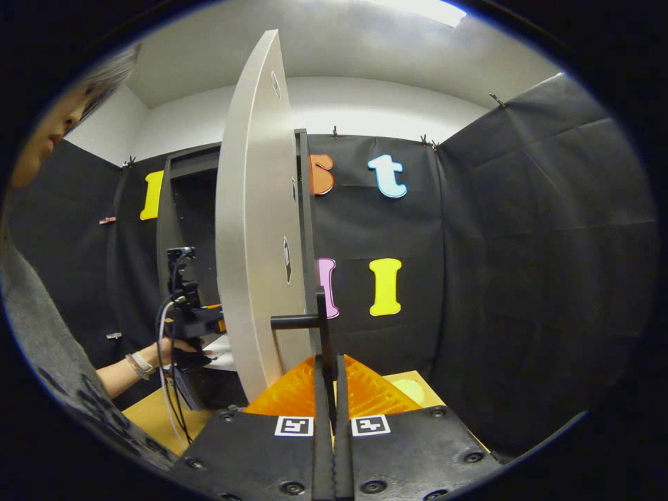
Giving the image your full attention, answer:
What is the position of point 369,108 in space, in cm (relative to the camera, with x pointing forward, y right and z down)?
(113.6, 22.9, -101.8)

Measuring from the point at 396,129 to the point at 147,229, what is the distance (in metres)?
1.51

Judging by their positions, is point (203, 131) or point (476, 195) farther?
point (203, 131)

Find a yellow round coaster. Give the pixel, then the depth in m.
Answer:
[411,389], 0.564 m

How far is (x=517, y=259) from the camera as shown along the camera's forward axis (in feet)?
1.99

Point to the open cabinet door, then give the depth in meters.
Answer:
(260, 229), 0.126 meters

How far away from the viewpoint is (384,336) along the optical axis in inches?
38.55

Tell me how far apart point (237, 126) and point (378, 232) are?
37.25 inches

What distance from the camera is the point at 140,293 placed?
2.592 feet

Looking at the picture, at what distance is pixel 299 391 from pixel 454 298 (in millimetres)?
1047

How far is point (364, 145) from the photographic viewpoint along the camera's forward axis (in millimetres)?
1041

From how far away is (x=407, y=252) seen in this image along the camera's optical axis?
1011 mm

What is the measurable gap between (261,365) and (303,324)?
0.04 metres

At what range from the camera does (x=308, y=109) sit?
1.11 m

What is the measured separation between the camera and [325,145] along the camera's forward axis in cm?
102.0

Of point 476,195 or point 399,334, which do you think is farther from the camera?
point 399,334

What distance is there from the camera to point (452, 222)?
96.1cm

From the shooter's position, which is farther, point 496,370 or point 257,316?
point 496,370

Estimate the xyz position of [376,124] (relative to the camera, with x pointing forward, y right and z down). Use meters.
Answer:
(1.116, 0.255, -0.847)
